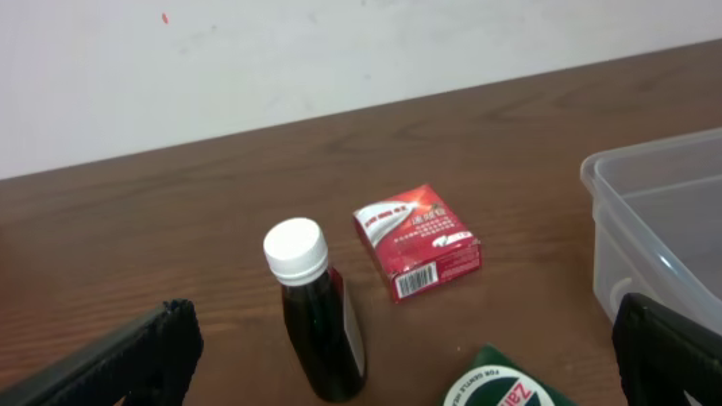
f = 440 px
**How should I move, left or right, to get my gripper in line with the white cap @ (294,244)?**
left

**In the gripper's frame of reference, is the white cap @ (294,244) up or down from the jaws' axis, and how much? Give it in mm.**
down 61 millimetres

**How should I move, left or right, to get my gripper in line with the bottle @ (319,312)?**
left

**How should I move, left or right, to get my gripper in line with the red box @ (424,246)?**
right

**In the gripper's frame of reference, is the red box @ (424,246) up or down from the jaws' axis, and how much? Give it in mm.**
down 119 millimetres

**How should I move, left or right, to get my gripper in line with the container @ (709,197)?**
right

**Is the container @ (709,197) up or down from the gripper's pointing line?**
down

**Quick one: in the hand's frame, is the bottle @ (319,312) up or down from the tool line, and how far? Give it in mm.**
down 98 millimetres

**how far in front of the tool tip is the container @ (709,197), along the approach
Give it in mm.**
171 millimetres

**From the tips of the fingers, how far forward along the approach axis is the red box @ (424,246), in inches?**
7.3 inches

